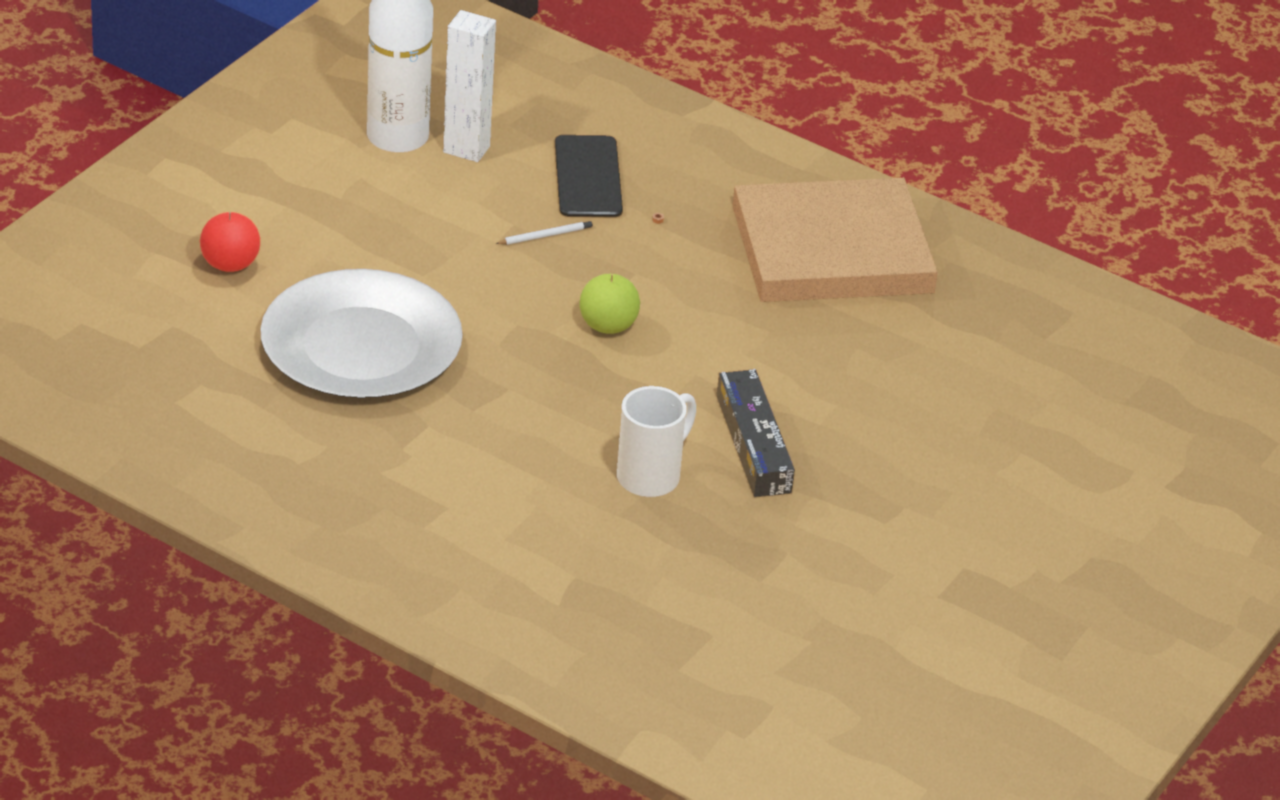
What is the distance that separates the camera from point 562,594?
3.903 m

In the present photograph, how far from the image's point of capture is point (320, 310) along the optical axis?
423.0 cm

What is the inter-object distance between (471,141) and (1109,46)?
192.8 cm

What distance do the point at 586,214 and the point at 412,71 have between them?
0.892 feet

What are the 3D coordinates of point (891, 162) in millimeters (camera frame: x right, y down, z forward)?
(399, -377, 5806)

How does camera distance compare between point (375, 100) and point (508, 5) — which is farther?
point (508, 5)

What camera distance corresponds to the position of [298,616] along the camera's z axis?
4.932m

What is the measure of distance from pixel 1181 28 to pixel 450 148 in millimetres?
2047

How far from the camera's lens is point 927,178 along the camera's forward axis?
5780 mm

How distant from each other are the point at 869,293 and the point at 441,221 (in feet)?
1.706

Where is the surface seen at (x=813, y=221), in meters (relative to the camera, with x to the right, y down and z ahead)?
(0.208, -0.214, 4.377)

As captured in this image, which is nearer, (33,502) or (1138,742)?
(1138,742)

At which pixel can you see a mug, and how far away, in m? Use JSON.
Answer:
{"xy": [653, 439], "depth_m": 3.977}

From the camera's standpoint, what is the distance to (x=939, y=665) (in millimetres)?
3857

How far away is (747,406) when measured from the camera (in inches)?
161.48

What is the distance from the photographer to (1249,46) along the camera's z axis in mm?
6121

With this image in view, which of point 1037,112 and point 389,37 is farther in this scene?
point 1037,112

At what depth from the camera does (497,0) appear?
591.6 centimetres
